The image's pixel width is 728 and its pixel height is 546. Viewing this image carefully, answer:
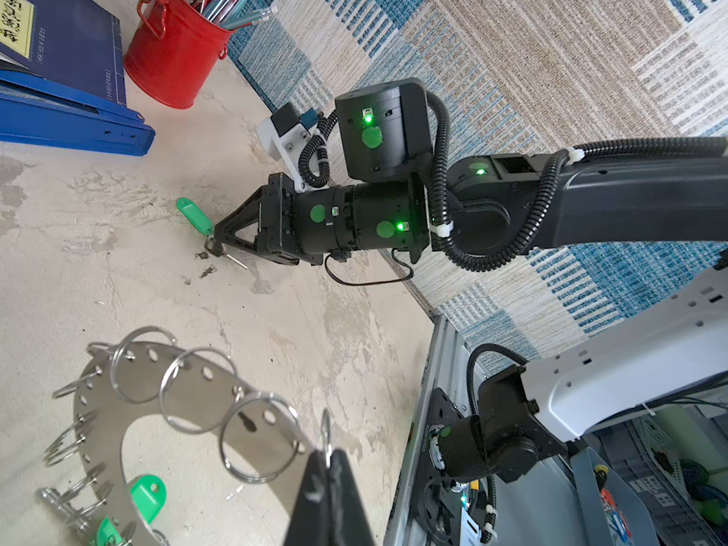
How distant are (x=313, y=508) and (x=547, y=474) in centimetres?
78.3

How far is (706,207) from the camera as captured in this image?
27.0cm

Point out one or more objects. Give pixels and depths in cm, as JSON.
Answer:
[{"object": "stapler", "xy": [48, 121], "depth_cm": 26.9}]

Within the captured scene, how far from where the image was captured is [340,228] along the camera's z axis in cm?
30.4

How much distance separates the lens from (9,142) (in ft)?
0.831

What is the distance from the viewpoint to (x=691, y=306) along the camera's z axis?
338 millimetres

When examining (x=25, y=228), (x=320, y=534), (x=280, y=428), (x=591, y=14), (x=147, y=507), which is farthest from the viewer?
(x=591, y=14)

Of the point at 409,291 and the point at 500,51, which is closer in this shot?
the point at 500,51

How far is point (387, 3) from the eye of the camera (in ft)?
1.945

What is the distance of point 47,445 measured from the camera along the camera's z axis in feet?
0.623

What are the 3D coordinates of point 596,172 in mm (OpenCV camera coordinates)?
(160, -66, 267)

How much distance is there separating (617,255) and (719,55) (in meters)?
0.271

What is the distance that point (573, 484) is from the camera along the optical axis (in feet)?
2.538

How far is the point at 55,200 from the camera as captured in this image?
26.0cm

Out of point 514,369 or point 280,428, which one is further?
point 514,369

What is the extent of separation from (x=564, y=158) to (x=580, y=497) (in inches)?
28.44

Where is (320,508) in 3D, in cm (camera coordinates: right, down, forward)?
(-0.9, 4.5, 7.3)

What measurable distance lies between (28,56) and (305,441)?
417mm
